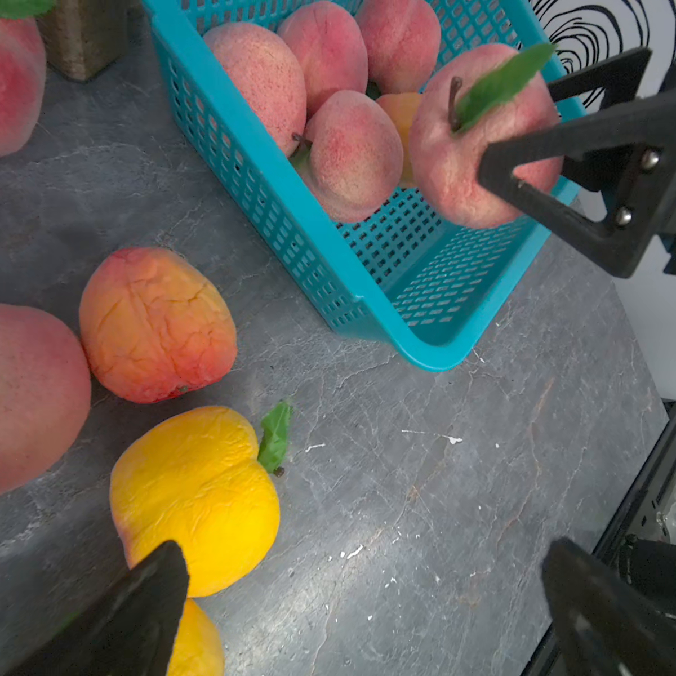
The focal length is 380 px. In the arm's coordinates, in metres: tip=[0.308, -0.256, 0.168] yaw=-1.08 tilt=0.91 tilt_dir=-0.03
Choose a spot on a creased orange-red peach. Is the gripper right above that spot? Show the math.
Creased orange-red peach: at (159, 329)
Where the gripper would land: (254, 515)
Gap right in the image ≈ -0.047 m
Gap up in the image ≈ 0.075 m
Image right, in the arm's axes = (cos(yaw), sin(yaw)) = (cos(-1.08), sin(-1.08)) = (0.471, -0.882)
Image up, in the arm's axes = (-sin(yaw), cos(yaw)) = (0.882, 0.471)
Move = gap right × image right + gap up × image up = -0.047 × (0.471, -0.882) + 0.075 × (0.882, 0.471) = (0.044, 0.077) m
New position = tip + move = (0.308, -0.256) + (0.044, 0.077) = (0.352, -0.179) m
Length of the move = √(0.044² + 0.077²) = 0.089 m
Lined up (within 0.02 m)? 0.089 ≥ 0.02, so no
